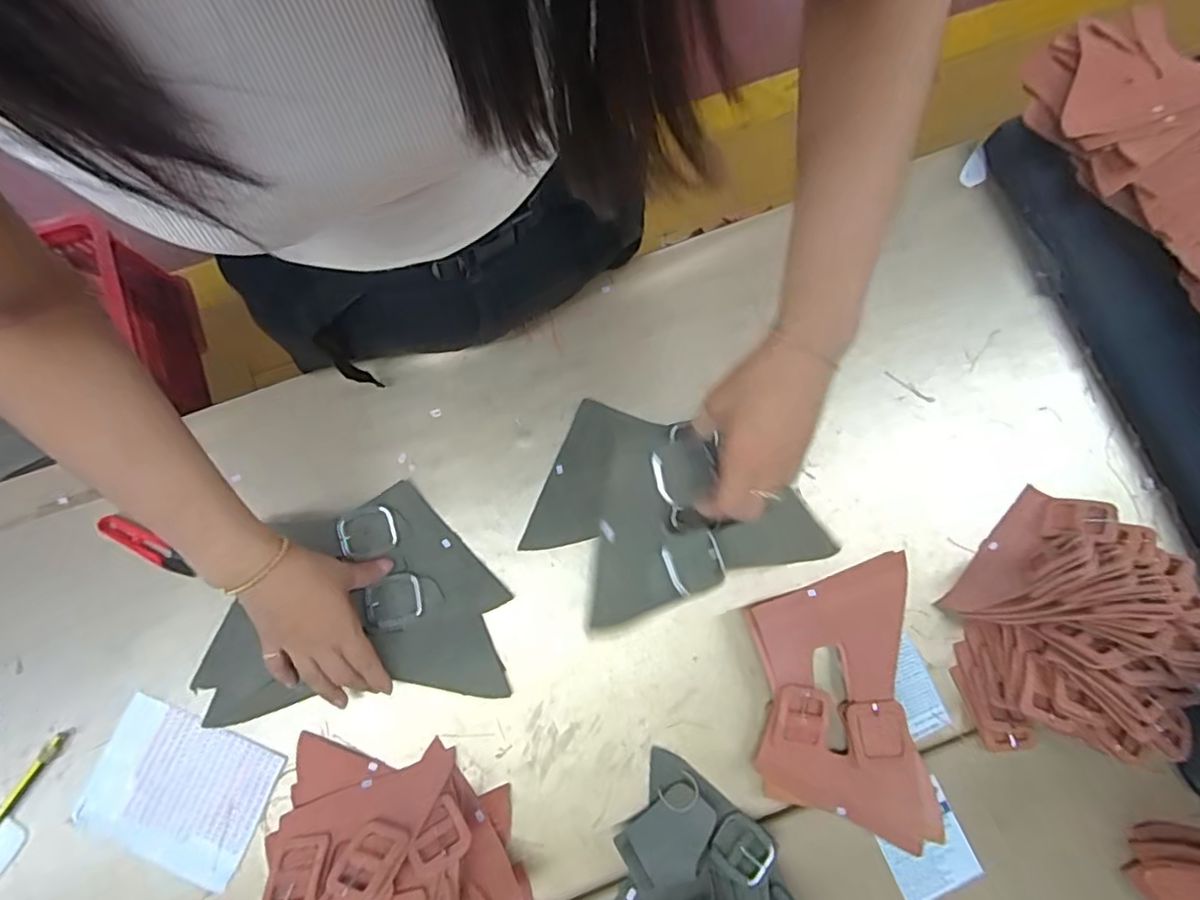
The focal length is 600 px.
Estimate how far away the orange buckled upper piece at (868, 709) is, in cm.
51.6
